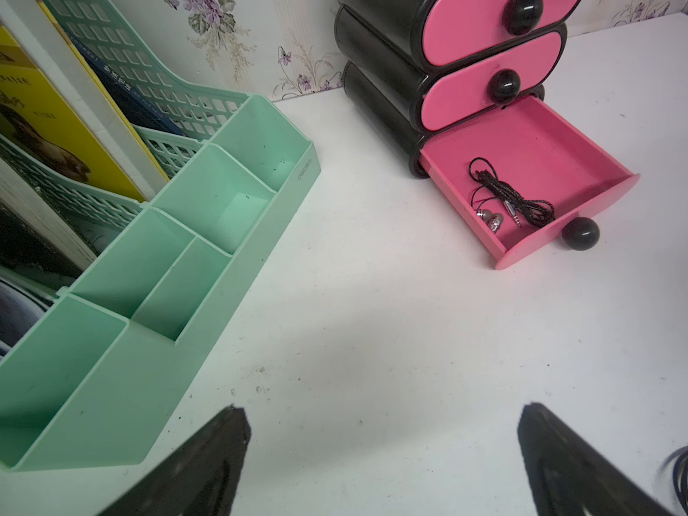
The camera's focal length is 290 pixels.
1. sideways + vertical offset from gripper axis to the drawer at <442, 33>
right 4.6 centimeters, up 13.1 centimeters
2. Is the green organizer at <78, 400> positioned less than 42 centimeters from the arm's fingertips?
yes
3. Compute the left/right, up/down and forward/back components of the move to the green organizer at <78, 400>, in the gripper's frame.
left 17.9 centimeters, down 5.9 centimeters, forward 5.2 centimeters
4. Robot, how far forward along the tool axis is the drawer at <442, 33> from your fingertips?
around 21.7 centimeters
